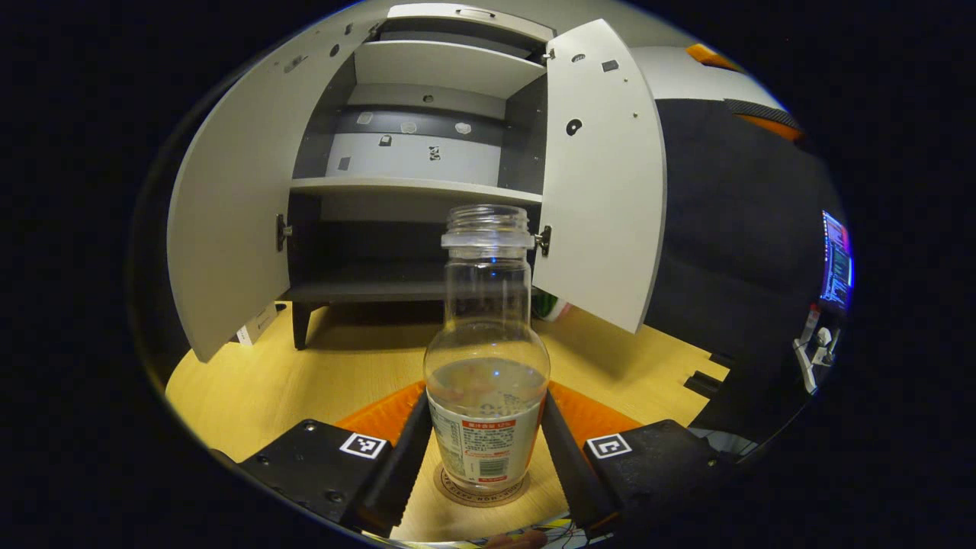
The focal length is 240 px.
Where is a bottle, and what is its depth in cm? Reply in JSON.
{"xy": [486, 358], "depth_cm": 10.0}
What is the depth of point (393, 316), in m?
0.56
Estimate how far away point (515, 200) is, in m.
0.43
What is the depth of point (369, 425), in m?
0.08
